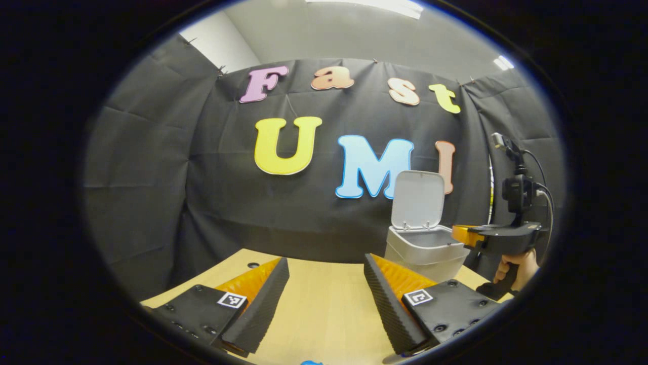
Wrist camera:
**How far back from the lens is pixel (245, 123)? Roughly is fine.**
25 inches

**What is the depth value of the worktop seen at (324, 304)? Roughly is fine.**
13 inches

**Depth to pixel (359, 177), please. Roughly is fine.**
22 inches

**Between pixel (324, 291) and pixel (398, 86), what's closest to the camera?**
Pixel (324, 291)

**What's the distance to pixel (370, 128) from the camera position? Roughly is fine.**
23 inches

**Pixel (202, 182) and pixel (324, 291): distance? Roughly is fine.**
30 inches

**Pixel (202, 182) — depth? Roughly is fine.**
25 inches

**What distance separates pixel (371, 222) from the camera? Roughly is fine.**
23 inches

